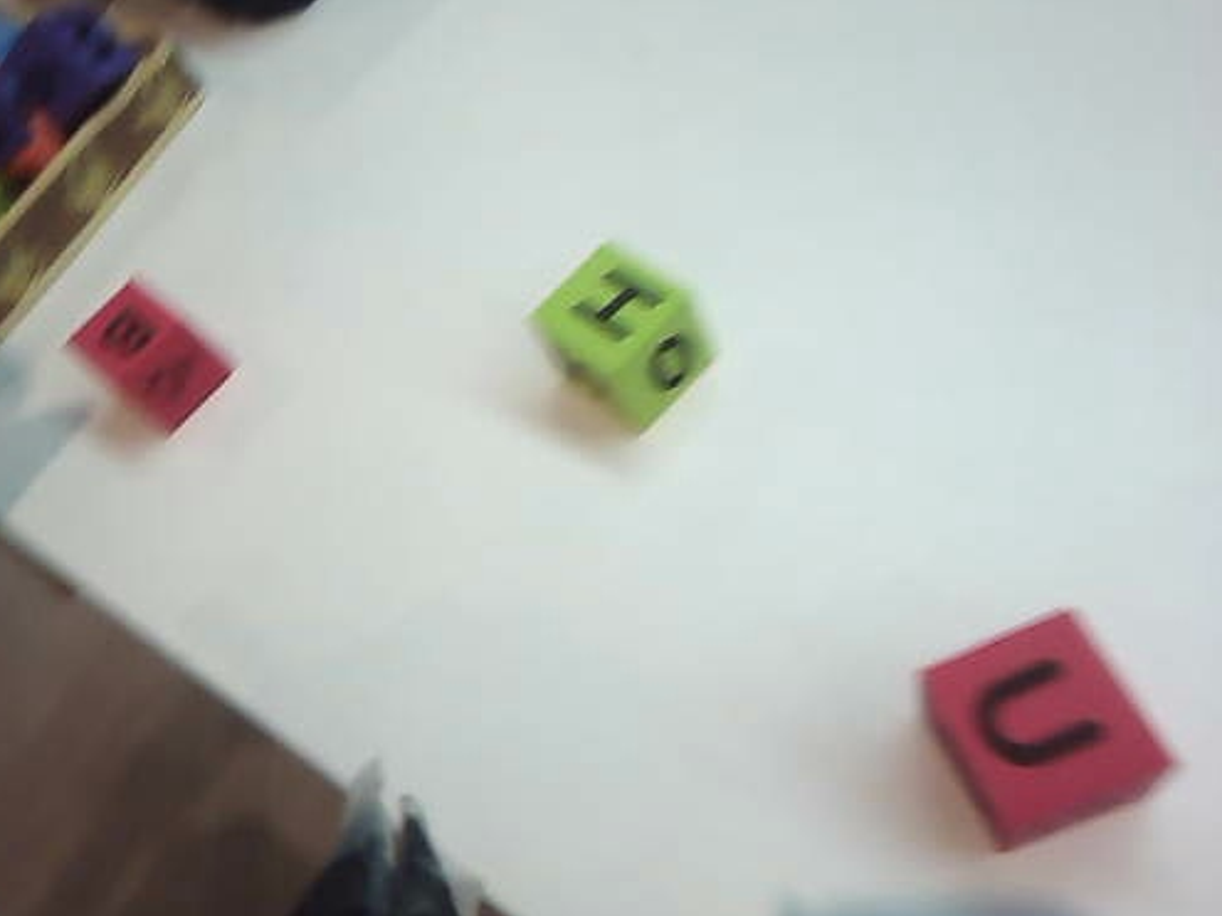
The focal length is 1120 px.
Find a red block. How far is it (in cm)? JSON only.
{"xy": [1050, 741], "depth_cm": 32.3}
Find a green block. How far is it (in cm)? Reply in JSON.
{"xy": [620, 327], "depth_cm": 45.4}
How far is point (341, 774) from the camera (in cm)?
45.0
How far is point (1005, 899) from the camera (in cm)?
35.1
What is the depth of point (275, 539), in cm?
52.3
